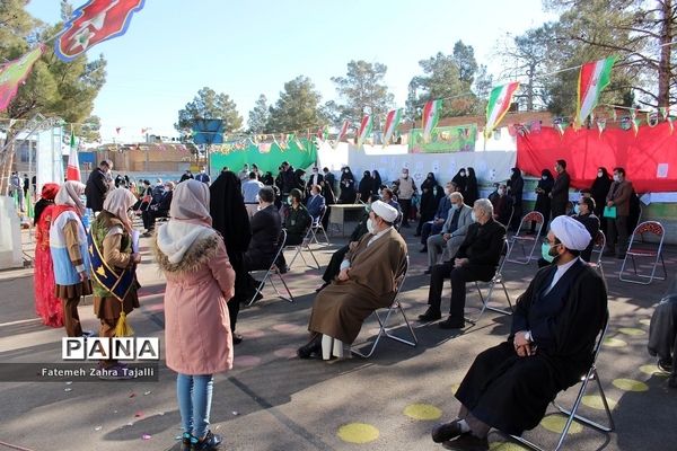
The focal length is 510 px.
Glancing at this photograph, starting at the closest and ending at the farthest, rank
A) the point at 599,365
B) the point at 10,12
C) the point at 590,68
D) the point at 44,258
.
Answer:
1. the point at 599,365
2. the point at 44,258
3. the point at 590,68
4. the point at 10,12

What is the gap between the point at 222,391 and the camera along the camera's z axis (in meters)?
3.77

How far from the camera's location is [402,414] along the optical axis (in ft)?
11.3

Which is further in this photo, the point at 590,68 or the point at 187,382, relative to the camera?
the point at 590,68

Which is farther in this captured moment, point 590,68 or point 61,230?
point 590,68

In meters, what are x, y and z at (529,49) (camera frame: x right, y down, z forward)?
(11.58, -10.69, 31.00)

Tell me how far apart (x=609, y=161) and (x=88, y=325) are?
1075cm

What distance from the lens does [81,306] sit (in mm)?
6133

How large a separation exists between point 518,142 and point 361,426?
451 inches

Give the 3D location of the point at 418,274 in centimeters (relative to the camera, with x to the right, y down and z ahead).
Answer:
(122, 75, 785)

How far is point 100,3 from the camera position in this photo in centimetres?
608

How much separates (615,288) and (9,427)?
7056mm

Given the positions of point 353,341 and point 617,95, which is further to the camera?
point 617,95

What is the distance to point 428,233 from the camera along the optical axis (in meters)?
9.88

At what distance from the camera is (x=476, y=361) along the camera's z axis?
3.08 meters

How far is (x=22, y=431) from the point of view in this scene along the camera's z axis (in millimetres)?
3217

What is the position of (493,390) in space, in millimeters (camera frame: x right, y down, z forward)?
(858, 914, 2832)

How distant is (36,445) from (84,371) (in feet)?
3.84

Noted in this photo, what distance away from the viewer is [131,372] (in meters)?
4.10

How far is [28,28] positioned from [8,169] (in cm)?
1057

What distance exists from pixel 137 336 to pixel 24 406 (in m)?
1.42

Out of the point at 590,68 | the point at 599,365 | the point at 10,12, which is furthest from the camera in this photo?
the point at 10,12

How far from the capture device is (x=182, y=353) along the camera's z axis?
9.23ft
